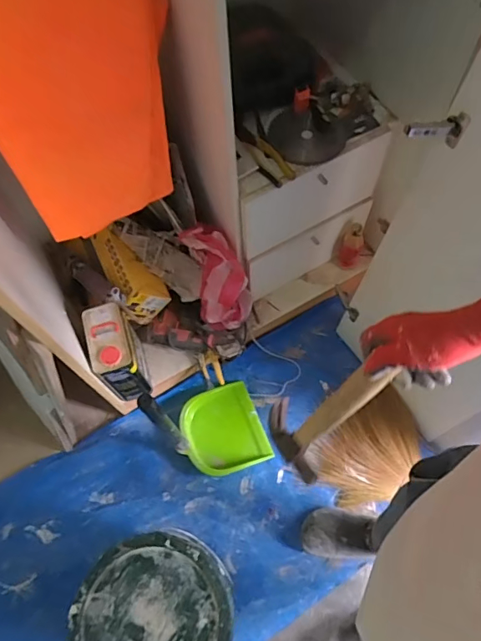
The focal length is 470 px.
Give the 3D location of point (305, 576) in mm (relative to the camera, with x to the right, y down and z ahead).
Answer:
(164, 650, 1197)

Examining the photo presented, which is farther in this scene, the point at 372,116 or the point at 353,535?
the point at 353,535

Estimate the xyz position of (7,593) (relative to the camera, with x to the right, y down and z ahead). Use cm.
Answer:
(-59.9, 70.4, 121.3)

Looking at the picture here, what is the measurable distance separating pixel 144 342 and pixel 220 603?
26.57 inches

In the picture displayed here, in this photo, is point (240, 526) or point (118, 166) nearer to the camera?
point (118, 166)

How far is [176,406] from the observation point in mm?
1376

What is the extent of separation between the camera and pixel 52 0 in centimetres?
65.5

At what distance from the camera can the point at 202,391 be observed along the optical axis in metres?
1.36

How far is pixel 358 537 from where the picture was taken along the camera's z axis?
1170 millimetres

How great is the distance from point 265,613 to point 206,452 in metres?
0.41

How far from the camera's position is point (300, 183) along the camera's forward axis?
1.02 meters

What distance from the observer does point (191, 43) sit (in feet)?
2.45

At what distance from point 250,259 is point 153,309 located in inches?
11.90

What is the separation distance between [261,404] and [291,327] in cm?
24.6

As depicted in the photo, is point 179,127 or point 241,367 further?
point 241,367

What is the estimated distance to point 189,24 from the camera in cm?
71.0

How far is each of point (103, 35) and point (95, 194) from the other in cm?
29.2

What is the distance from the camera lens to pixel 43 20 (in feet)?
2.21

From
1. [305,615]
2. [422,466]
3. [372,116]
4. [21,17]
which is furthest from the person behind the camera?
[305,615]

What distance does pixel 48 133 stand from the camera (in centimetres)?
80.4

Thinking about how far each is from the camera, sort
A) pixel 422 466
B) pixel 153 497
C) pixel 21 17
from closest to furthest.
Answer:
pixel 422 466 → pixel 21 17 → pixel 153 497

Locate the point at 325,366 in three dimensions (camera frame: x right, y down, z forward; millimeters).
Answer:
(255, 139, 1417)

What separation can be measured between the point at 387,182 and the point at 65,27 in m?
0.81
